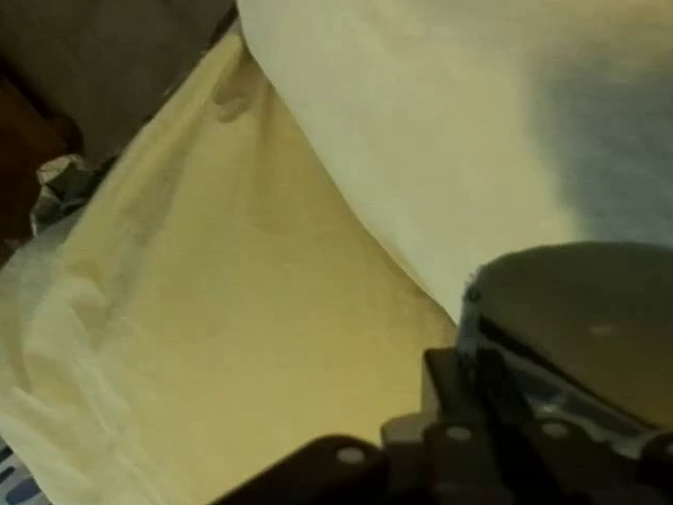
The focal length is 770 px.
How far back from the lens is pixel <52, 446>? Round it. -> About 22 inches from the camera.
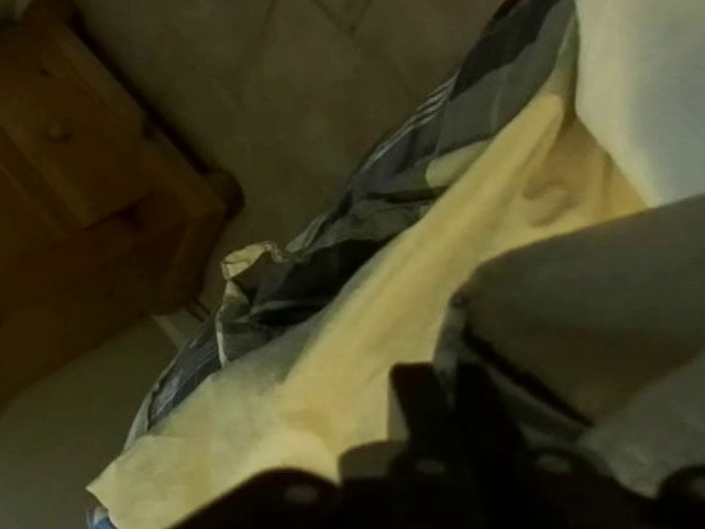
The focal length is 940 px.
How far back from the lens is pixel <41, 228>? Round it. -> About 66 inches from the camera.
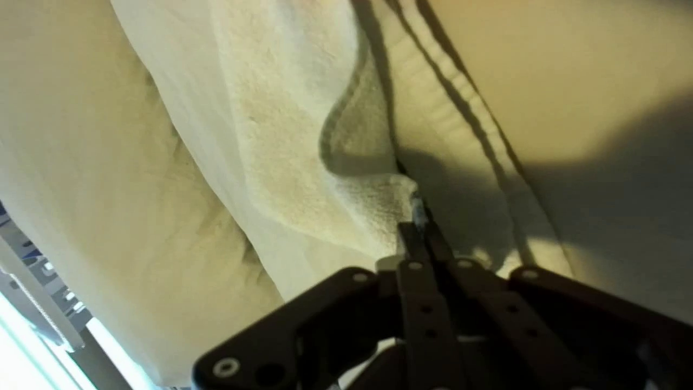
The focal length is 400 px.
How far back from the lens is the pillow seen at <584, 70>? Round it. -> About 6 inches from the camera.
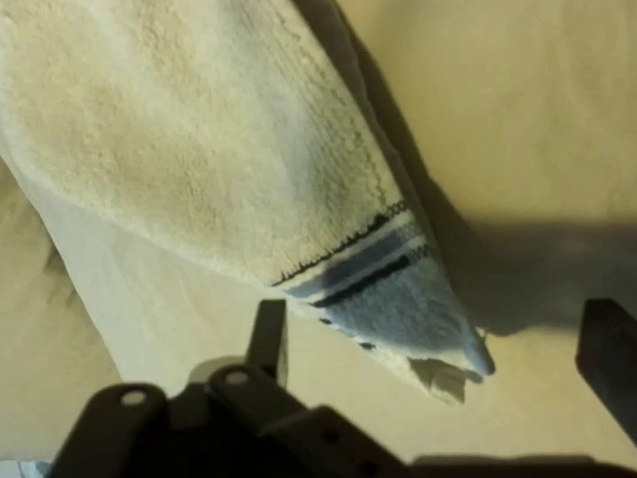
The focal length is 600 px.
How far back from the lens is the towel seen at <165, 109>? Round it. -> About 8 inches from the camera.
